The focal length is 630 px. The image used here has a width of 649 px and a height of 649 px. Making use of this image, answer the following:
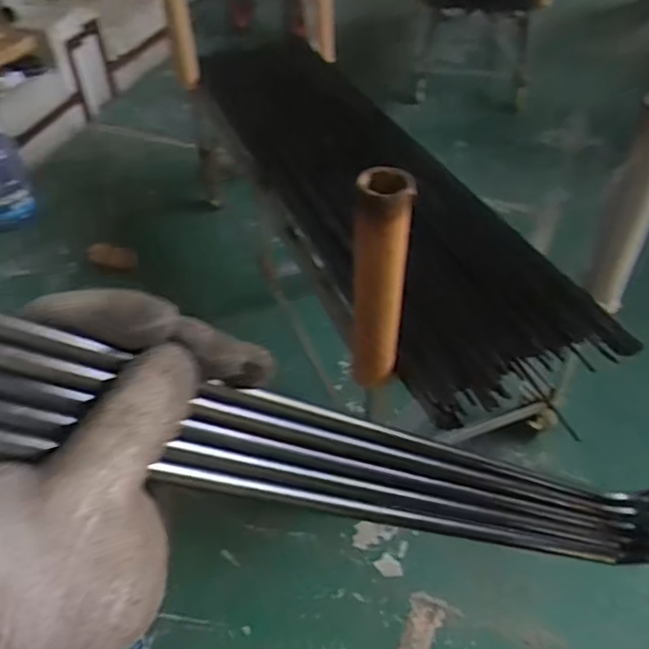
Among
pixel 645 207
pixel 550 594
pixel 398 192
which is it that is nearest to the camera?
pixel 398 192

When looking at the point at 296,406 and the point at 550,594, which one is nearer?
the point at 296,406

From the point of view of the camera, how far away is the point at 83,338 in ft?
0.766

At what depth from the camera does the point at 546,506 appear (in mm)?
415

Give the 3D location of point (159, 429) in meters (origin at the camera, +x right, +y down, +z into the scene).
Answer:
(-0.060, 0.038, 0.229)

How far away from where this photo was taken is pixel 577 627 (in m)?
1.469

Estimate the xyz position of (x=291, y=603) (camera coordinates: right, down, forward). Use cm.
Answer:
(-8.4, 70.8, 159.1)

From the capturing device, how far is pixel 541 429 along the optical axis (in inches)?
76.20

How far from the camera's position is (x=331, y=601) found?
1.575 meters

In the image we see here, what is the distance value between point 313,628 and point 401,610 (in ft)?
0.750

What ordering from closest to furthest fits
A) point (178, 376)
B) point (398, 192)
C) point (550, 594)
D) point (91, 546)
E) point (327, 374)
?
1. point (91, 546)
2. point (178, 376)
3. point (398, 192)
4. point (550, 594)
5. point (327, 374)

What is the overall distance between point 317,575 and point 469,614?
1.286 ft

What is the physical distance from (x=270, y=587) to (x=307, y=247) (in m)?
0.925

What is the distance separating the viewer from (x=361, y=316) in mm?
1287

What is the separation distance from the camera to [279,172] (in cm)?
207.0

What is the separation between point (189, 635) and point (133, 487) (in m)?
1.533

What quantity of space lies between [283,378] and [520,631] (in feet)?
3.477

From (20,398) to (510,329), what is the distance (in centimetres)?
131.1

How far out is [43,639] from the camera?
217 millimetres

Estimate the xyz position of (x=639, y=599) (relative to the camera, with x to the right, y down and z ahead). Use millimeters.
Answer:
(718, 626, 1429)

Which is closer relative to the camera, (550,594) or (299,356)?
(550,594)

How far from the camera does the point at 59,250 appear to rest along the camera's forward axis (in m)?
2.570

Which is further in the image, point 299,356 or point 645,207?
point 299,356
